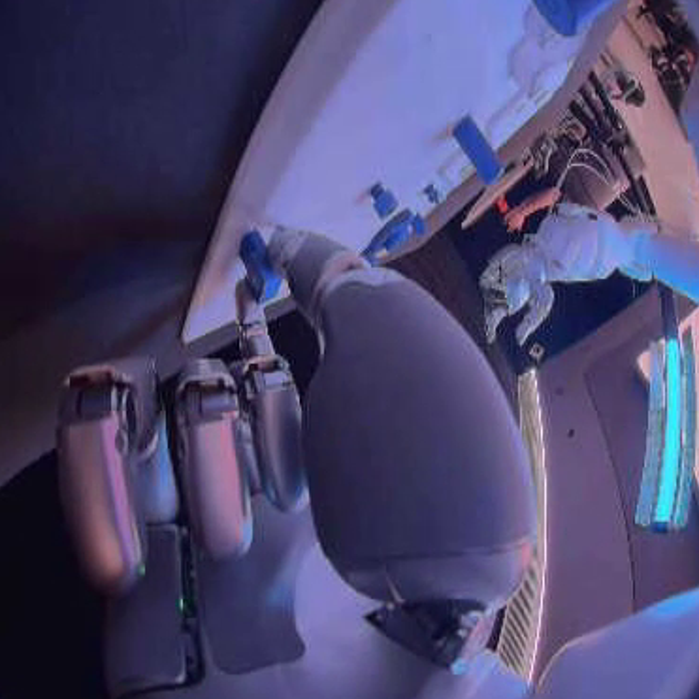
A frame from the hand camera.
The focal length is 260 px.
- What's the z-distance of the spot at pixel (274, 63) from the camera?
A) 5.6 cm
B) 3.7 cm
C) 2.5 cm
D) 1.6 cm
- A
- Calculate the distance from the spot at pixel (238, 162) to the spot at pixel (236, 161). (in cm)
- 0.2 cm.
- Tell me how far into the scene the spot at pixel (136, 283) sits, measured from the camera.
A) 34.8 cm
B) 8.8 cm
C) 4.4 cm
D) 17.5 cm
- B
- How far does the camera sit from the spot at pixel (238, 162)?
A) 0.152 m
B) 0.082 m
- B
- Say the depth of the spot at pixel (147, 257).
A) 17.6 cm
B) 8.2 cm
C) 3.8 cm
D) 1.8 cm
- B
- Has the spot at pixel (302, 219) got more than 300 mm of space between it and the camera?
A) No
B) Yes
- A
